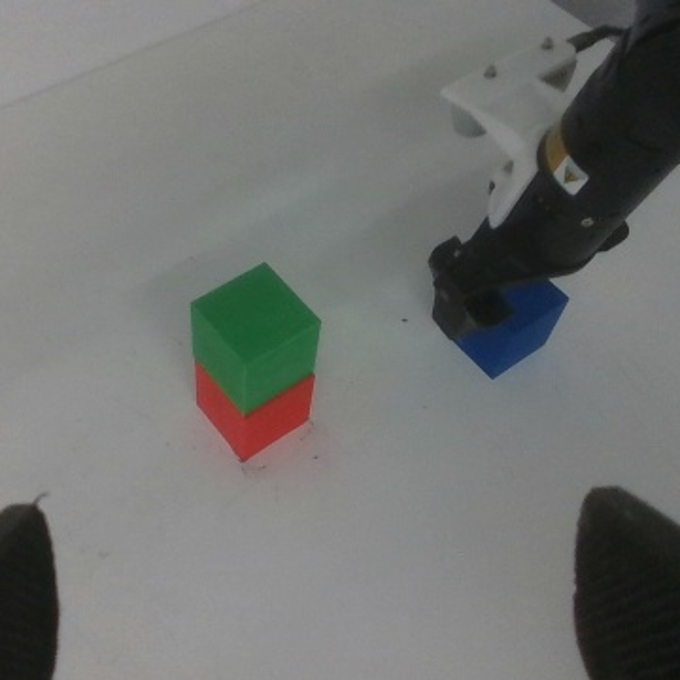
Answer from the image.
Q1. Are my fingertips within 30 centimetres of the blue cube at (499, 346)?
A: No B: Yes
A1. A: No

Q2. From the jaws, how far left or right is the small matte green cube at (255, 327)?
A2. 2.0 centimetres to the left

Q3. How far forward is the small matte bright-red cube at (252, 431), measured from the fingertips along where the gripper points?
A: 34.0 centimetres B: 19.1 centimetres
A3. A: 34.0 centimetres

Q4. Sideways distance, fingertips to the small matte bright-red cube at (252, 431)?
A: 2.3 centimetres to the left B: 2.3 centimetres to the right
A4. A: 2.3 centimetres to the left

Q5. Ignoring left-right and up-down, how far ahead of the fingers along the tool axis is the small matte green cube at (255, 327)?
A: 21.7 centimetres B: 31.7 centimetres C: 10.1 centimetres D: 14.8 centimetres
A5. B: 31.7 centimetres

